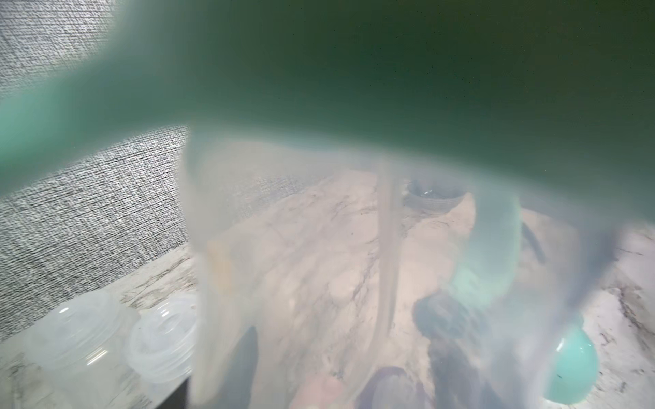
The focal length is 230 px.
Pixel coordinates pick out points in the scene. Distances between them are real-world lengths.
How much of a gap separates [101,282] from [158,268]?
0.116 meters

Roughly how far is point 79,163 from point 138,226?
134mm

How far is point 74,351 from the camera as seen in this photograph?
0.518 ft

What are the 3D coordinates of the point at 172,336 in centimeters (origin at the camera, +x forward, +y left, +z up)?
(14.4, 10.2, -7.6)

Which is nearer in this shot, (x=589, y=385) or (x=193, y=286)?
(x=589, y=385)

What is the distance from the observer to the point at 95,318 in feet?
0.558

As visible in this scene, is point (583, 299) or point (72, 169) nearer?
point (583, 299)

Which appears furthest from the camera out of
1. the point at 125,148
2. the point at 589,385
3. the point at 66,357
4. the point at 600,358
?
the point at 125,148

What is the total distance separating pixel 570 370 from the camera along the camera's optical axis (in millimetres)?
186

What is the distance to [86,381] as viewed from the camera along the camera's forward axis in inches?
6.44

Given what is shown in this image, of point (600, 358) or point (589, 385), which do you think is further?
point (600, 358)

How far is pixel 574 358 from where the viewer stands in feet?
0.612

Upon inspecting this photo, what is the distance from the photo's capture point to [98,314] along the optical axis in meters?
0.172

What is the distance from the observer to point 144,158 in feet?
1.490

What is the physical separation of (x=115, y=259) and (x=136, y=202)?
10.9 centimetres

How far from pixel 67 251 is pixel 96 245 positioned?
0.119ft

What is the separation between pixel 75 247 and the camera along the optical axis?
1.335ft

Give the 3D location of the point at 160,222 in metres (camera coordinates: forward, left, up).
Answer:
(0.484, 0.371, -0.029)

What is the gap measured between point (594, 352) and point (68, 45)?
74.2 cm

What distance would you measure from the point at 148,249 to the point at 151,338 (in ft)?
1.418

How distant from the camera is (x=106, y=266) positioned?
0.435m

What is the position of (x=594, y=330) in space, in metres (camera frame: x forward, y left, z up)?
(0.234, -0.267, -0.118)

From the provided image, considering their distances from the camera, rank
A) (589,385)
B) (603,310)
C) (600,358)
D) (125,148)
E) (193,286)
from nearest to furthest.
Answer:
(589,385) < (600,358) < (603,310) < (193,286) < (125,148)
